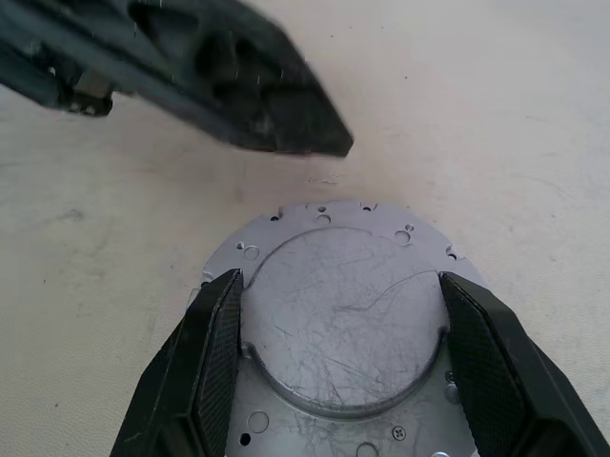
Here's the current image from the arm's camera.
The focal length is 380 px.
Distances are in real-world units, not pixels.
1. How far off is the spot at pixel [191, 411] from the spot at pixel [93, 375]? Round it.
The distance is about 8 centimeters.
2. Estimate depth: the spot at pixel [191, 411]. Round it.
Around 6 centimeters.
3. At what distance from the camera does the spot at pixel [408, 436] appear? Round it.
The spot at pixel [408, 436] sits about 8 centimeters away.
4. Quick one: depth of the spot at pixel [70, 344]? Round it.
It's 13 centimeters away.
5. Based on this photo, what's the distance between the spot at pixel [443, 321] and the spot at pixel [408, 436]? Round it.
I'd say 3 centimeters.
6. Estimate the real-world distance between the spot at pixel [70, 344] and the spot at pixel [121, 310]. Round it.
Around 2 centimeters, point to point.
7. For the spot at pixel [96, 326] and the spot at pixel [443, 321], whose distance to the camera is larger?
I'd go with the spot at pixel [96, 326].
